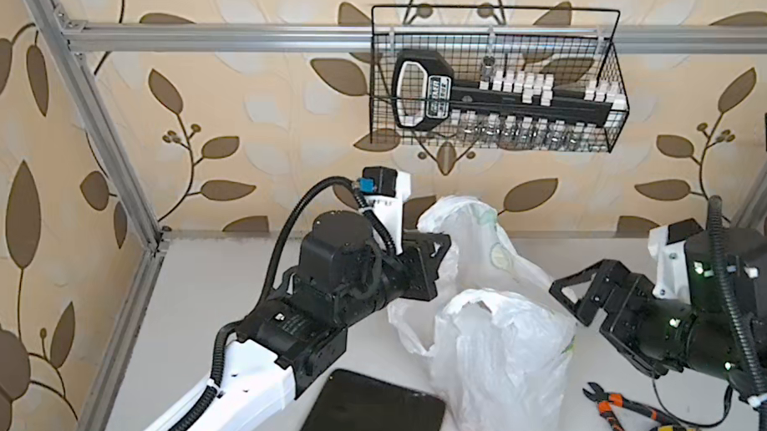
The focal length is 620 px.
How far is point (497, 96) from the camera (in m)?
0.85
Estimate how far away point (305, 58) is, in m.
0.98
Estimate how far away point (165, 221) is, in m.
1.26
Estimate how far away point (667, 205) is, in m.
1.19
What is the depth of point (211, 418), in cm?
48.5
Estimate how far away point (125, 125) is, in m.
1.09
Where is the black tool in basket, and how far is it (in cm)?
(424, 95), 86.3 cm
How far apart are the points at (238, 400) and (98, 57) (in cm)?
76.4
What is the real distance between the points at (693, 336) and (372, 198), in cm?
33.5
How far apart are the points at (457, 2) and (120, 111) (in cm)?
60.2
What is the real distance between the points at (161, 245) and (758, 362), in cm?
111.3
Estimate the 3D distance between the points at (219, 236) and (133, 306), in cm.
21.2
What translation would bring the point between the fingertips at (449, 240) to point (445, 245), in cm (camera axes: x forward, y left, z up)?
-1.1, 0.5, -0.6
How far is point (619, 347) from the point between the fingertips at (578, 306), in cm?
8.4
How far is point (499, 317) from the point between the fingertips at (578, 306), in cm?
8.7
